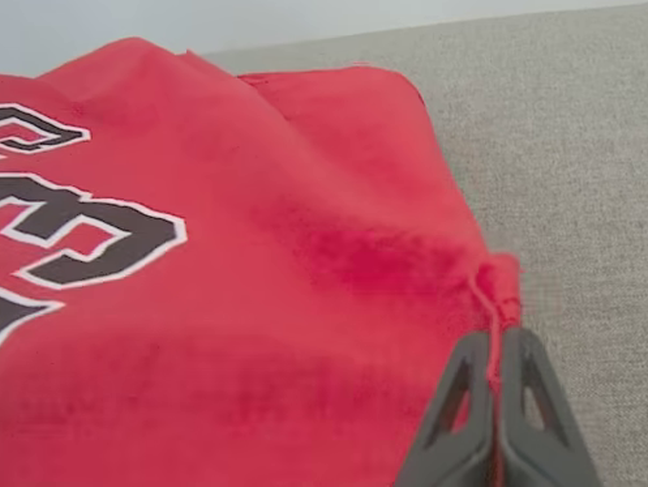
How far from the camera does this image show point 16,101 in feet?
1.006

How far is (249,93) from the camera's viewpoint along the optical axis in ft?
0.849

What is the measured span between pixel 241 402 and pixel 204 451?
0.54 inches

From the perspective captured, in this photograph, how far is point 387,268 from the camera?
6.88 inches

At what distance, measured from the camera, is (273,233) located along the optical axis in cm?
20.3

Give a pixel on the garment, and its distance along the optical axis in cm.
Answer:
(78, 336), 17.3 cm

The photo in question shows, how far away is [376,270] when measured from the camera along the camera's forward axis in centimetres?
17.7

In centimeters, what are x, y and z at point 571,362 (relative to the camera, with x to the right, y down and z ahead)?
(6.6, 3.2, 16.3)

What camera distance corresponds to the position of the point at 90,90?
0.997 feet

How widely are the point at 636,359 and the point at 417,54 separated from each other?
251 millimetres

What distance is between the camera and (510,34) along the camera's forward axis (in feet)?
1.200

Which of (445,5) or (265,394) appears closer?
(265,394)

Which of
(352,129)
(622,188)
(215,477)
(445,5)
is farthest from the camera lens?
(445,5)

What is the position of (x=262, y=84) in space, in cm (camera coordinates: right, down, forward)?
(-2.3, -6.6, 29.6)

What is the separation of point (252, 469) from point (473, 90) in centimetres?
21.6

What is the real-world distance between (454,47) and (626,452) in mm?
276

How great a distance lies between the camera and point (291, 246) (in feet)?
0.645

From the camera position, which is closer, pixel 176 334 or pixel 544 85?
pixel 176 334
